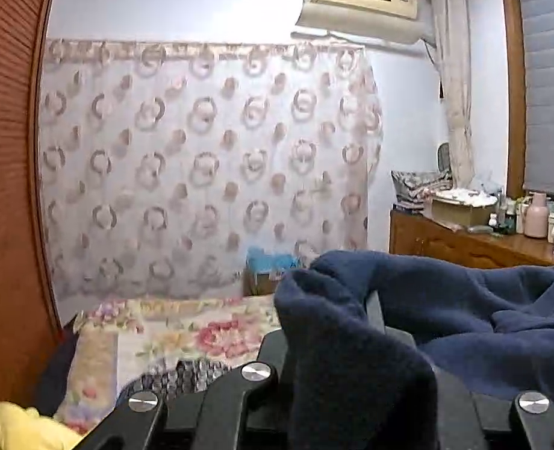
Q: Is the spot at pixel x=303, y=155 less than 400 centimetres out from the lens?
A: Yes.
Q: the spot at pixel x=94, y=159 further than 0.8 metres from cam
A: Yes.
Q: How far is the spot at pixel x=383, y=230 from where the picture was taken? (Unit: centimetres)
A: 253.4 centimetres.
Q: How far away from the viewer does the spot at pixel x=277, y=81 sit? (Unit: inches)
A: 85.2 inches.
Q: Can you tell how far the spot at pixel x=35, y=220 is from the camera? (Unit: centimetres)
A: 110.3 centimetres.
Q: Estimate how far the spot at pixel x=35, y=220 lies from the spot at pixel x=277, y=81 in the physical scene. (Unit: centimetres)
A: 160.2 centimetres.
